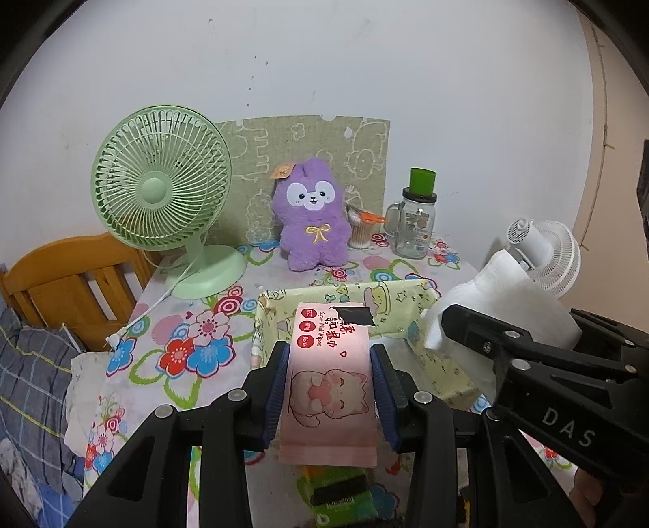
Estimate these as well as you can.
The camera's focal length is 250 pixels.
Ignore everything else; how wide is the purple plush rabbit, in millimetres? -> 128mm
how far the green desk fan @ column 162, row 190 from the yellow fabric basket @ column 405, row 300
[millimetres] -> 334mm
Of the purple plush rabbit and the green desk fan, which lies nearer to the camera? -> the green desk fan
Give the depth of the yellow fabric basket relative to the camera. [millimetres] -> 289mm
